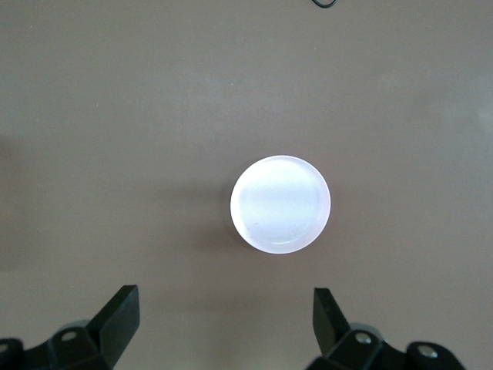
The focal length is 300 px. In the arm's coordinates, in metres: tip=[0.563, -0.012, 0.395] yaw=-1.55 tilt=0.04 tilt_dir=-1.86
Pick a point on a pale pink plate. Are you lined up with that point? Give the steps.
Pale pink plate: pixel (280, 205)
Spot straight below the gripper: (233, 192)
Error right in the image ≈ 0.088 m
Error up in the image ≈ -0.028 m
Image right, in the arm's axes = (cos(yaw), sin(yaw)) = (cos(-1.55), sin(-1.55)) = (0.021, -1.000)
Image up, in the arm's axes = (-sin(yaw), cos(yaw)) = (1.000, 0.021)
Move = error right · image right + error up · image up = 0.088 · (0.021, -1.000) + (-0.028) · (1.000, 0.021) = (-0.026, -0.089) m
Target = tip + move = (0.563, -0.012) + (-0.026, -0.089) = (0.537, -0.101) m
Length of the move = √((-0.026)² + (-0.089)²) = 0.093 m
Lined up (within 0.02 m)? 0.093 ≥ 0.02, so no
